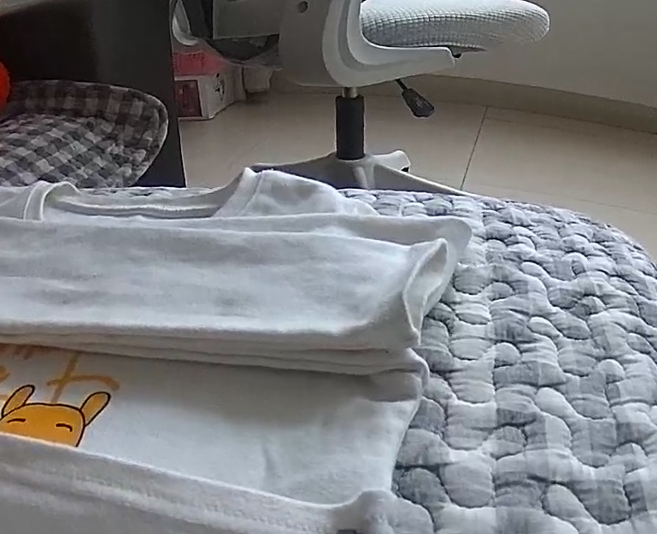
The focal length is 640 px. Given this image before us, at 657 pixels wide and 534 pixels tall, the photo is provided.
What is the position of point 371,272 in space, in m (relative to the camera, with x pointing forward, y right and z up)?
(0.263, 0.018, -0.002)

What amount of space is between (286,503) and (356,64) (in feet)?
2.312

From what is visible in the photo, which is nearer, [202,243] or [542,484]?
[542,484]

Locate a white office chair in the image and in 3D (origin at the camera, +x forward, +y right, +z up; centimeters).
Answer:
(373,23), at (77.7, 5.2, 31.6)

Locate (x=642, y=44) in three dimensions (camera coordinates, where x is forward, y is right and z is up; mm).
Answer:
(1859, 1013, 796)

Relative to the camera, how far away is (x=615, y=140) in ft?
6.031

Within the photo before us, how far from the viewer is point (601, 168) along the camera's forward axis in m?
1.618

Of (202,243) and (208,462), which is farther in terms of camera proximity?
(202,243)

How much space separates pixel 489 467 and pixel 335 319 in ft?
0.254

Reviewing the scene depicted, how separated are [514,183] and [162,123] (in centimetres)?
101.2

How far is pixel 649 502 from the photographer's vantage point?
176mm

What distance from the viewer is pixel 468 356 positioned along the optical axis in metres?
0.246

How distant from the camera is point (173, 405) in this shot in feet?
0.719

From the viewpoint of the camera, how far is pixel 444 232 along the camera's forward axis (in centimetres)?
29.6

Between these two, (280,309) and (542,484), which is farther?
(280,309)

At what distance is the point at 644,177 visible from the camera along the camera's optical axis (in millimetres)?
1581

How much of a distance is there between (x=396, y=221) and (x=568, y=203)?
122.5 centimetres

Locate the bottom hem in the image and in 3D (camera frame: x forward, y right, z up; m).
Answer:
(32,484), at (0.168, -0.091, -0.061)

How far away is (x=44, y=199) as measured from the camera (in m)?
0.386
